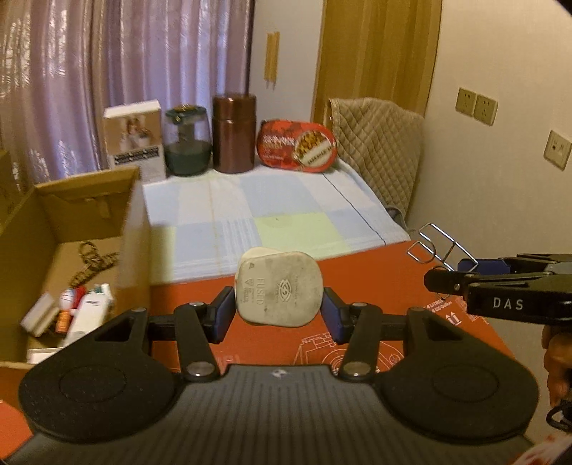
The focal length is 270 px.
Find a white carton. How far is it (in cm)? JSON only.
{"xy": [134, 140], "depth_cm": 50.7}
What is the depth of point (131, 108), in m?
0.493
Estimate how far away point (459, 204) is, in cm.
81.4
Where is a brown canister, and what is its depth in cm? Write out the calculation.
Pixel: (234, 132)
Edges: (212, 133), (255, 133)
Apparent size = 255 − 212 = 43 px
True size ≈ 10.5 cm
Depth = focal length × true size ÷ apparent size = 270 × 10.5 ÷ 43 = 65.9 cm
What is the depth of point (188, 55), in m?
1.139
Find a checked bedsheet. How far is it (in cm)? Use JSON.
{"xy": [272, 200], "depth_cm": 56.6}
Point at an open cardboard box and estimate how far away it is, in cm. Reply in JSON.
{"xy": [89, 222], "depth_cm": 38.5}
